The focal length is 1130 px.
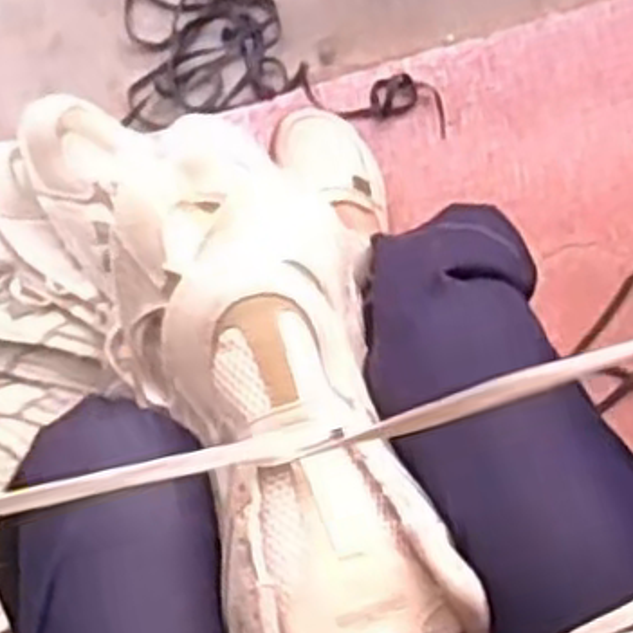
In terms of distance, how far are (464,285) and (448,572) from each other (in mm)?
140

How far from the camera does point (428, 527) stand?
1.507ft

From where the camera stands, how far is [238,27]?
100.8 cm

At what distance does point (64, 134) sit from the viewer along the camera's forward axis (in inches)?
31.94

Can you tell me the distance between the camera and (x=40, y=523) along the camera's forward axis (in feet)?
1.557

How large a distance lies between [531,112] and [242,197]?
0.454 metres

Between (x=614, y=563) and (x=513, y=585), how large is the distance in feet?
0.148

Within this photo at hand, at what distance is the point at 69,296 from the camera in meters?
0.801

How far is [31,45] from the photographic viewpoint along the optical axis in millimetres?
1026

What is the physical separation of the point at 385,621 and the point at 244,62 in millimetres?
661

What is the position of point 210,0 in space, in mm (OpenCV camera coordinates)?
(-91, -272, 1013)

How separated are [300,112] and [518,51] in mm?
199

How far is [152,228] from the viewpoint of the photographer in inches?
23.95

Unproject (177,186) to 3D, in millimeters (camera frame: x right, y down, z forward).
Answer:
(-75, -70, 629)

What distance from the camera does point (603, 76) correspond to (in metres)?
0.997

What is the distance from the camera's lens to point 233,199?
1.976ft

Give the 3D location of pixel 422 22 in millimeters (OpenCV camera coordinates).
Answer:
(94, -255, 1007)

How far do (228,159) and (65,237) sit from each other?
0.653 feet
